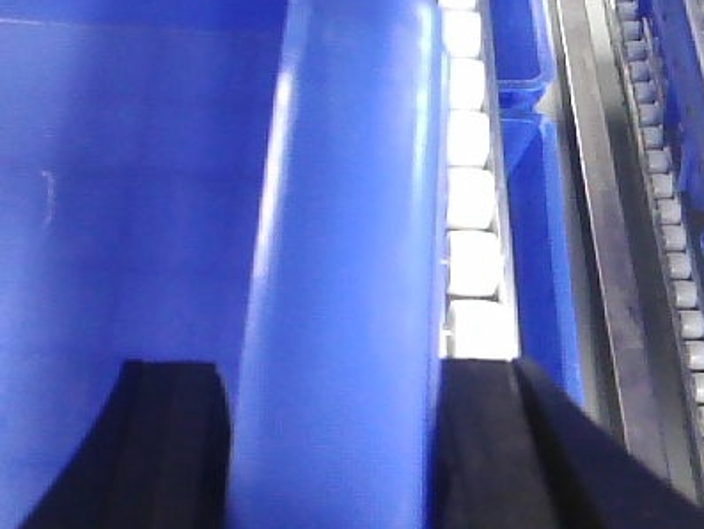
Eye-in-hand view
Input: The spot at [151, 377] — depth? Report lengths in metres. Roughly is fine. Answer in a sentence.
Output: The z-distance from the camera to the spot at [151, 377] is 0.11 metres.
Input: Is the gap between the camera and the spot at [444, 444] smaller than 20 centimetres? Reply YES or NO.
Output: YES
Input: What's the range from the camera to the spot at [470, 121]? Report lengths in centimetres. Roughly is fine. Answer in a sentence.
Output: In this image, the depth of the spot at [470, 121] is roughly 44 centimetres.
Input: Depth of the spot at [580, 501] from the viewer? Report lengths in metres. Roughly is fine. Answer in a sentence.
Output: In camera coordinates, the spot at [580, 501] has a depth of 0.09 metres.
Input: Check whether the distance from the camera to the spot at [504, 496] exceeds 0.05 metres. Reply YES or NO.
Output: YES
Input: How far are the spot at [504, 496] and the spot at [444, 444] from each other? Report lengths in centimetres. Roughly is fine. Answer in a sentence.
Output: The vector from the spot at [504, 496] to the spot at [444, 444] has a length of 1 centimetre.
